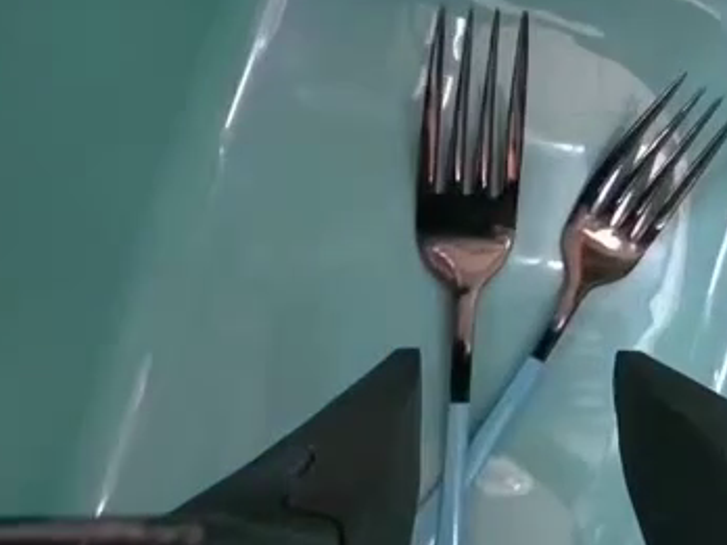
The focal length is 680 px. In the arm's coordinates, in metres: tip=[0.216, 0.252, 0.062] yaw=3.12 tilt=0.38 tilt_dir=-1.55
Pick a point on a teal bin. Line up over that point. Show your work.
Teal bin: at (103, 57)
Spot straight below the gripper: (505, 341)
Gap right in the image ~ -0.087 m
Gap up in the image ~ 0.065 m
Image right, in the arm's axes = (cos(yaw), sin(yaw)) = (cos(3.12), sin(3.12)) = (-1.000, 0.022)
Image up, in the arm's axes = (-sin(yaw), cos(yaw)) = (-0.022, -1.000)
Move = gap right * image right + gap up * image up = -0.087 * (-1.000, 0.022) + 0.065 * (-0.022, -1.000) = (0.086, -0.067) m
Target = tip + move = (0.216, 0.252) + (0.086, -0.067) = (0.302, 0.185) m
Length of the move = sqrt(0.086**2 + (-0.067)**2) = 0.109 m
Lined up to begin with (within 0.02 m)? 0.109 >= 0.02, so no
